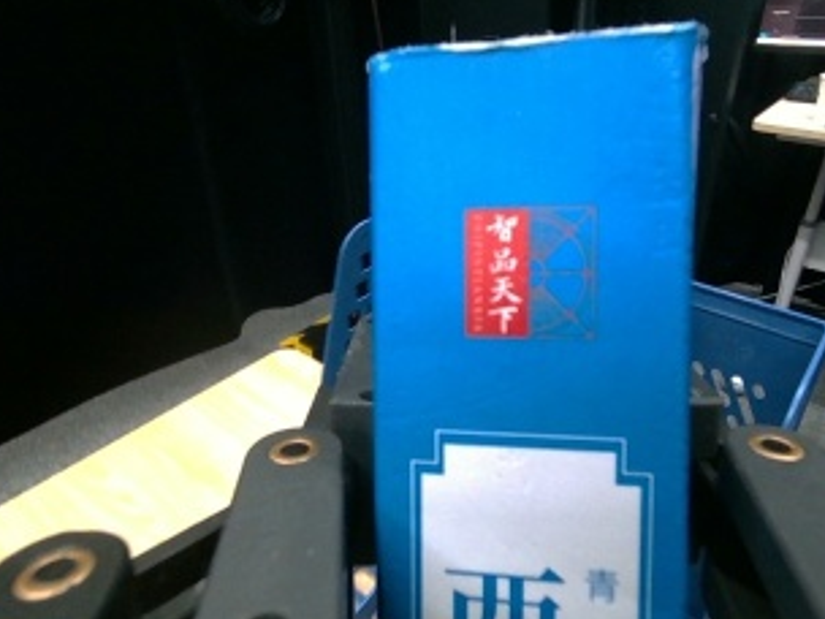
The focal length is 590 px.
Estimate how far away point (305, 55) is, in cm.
152.6
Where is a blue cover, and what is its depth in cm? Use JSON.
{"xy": [533, 128], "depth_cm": 6.2}
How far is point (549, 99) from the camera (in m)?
0.061
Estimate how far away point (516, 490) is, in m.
0.067
